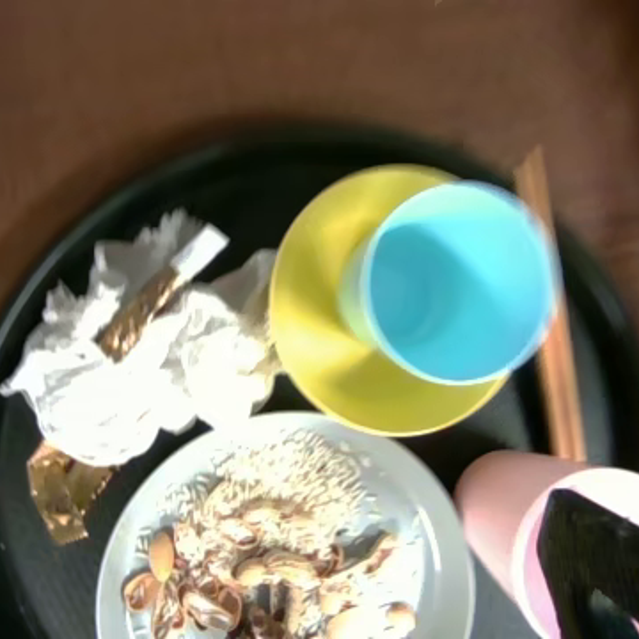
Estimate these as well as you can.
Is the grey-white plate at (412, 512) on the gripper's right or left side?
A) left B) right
B)
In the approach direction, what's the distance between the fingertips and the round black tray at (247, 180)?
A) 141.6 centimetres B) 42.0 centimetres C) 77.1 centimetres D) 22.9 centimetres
D)
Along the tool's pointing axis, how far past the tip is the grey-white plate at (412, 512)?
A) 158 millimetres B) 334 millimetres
A)
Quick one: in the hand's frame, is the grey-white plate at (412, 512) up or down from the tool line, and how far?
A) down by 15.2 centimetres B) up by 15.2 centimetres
A)
